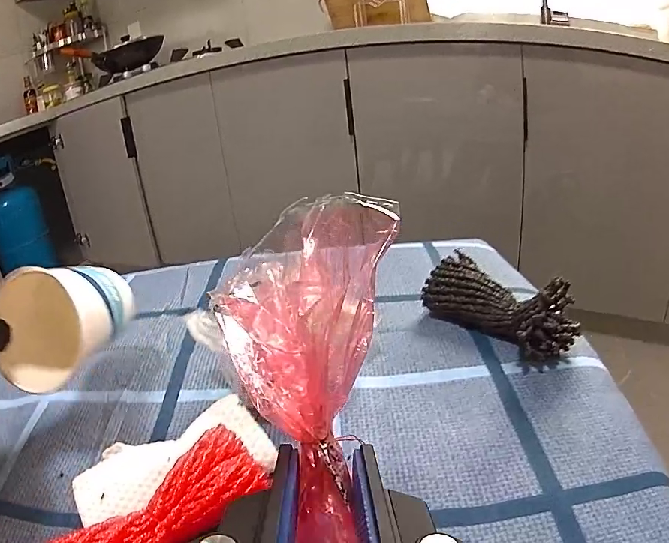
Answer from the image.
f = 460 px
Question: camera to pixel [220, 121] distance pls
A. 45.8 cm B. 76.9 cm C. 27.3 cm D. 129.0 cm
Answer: D.

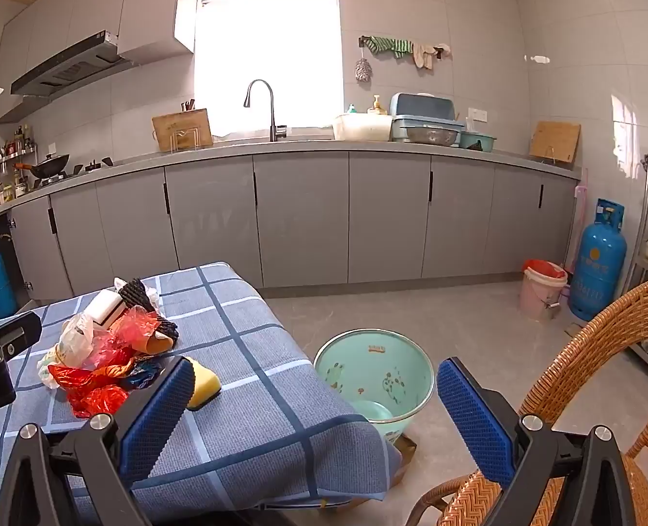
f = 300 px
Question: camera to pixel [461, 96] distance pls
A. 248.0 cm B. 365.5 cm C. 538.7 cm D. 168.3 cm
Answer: D.

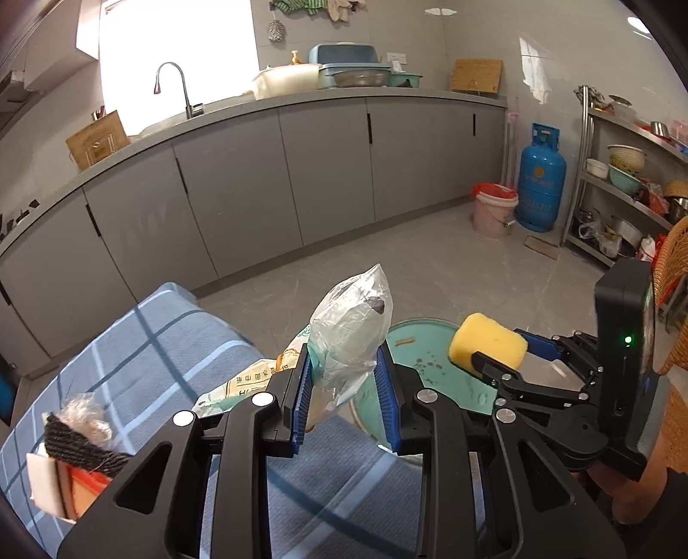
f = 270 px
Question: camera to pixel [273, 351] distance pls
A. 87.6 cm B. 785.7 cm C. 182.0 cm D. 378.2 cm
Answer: A.

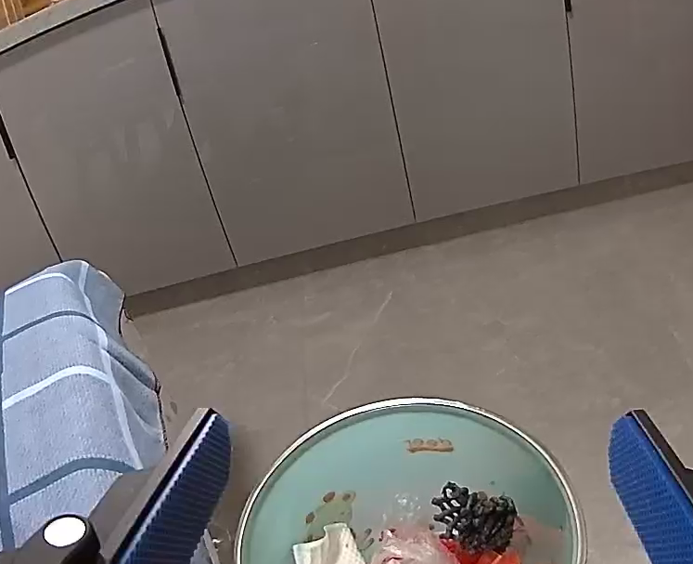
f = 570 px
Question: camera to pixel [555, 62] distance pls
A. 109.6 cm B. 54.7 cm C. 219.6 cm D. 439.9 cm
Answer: A.

